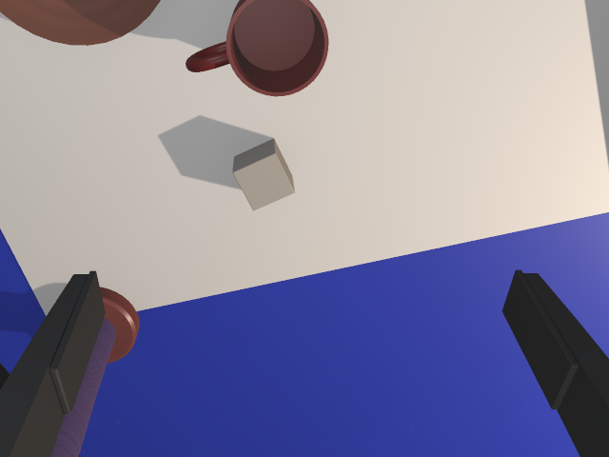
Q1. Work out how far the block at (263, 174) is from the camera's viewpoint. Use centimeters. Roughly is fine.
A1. About 48 centimeters.

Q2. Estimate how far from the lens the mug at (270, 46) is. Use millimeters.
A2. It's roughly 466 millimeters from the lens.

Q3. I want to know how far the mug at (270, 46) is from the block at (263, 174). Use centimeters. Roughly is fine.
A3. My estimate is 11 centimeters.

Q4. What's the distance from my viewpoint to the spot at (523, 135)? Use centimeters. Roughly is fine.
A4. I'd say 53 centimeters.

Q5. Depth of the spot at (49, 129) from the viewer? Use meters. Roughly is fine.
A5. About 0.49 meters from the camera.

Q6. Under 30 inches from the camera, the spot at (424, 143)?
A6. yep

